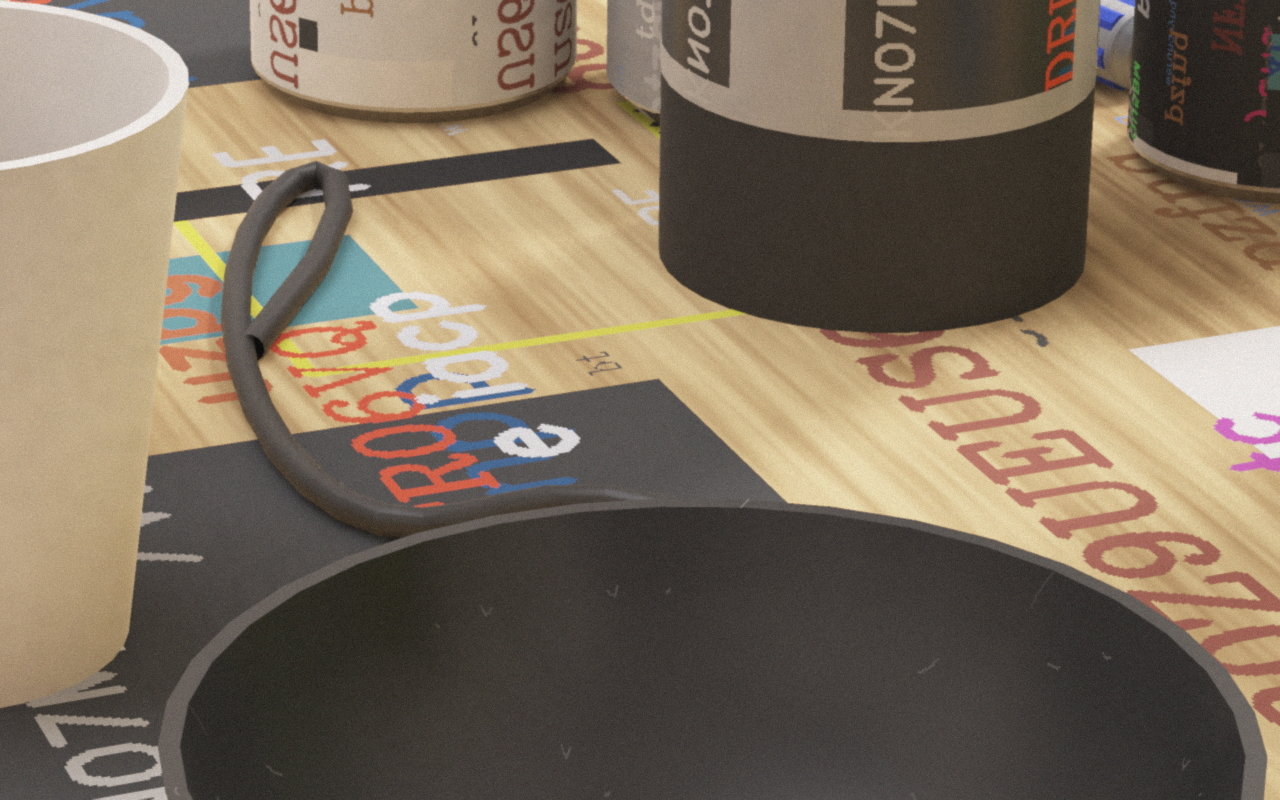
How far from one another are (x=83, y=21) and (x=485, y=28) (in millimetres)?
241

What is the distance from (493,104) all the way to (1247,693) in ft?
0.994

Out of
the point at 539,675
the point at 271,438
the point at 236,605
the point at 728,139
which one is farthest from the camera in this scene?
the point at 728,139

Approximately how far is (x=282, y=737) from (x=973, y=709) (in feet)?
0.341

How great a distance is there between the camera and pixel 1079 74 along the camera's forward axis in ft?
2.846

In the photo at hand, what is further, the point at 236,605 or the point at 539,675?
the point at 236,605

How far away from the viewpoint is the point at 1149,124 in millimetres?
942

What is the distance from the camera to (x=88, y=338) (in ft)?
2.265

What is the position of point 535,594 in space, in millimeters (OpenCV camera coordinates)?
(-16, 29, 665)

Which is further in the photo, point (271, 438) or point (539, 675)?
point (271, 438)

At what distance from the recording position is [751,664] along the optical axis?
2.193 feet

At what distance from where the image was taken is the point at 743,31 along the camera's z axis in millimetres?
851

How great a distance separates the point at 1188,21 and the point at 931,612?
294mm

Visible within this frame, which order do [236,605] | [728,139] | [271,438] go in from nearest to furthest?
[236,605] < [271,438] < [728,139]

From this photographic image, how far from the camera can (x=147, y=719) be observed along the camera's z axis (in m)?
0.711

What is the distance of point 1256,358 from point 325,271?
0.186 m

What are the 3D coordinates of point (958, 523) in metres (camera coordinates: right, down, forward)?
(0.057, 0.022, 0.784)

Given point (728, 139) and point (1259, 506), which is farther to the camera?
point (728, 139)

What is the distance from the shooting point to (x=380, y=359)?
0.849m

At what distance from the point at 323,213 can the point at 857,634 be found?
0.272 metres

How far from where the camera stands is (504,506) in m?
0.777

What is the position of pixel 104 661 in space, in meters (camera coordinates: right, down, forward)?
(-0.089, 0.043, 0.728)

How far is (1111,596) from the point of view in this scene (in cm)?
64.1
